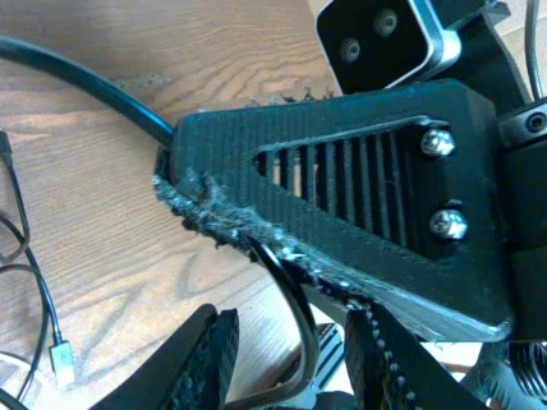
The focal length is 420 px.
Input: How much more must the gripper move forward for its fingers to be level with the small plug at column 61, row 351 (mm)? Just the number.
Output: 196
Input: Which way is the small plug at column 61, row 351 from the fingertips, left or right, and how far (mm)?
Output: 209 left
Input: Homework: in the wrist camera image, how far above or below the gripper axis is the small plug at column 61, row 351 (mm)?
Output: 232 down
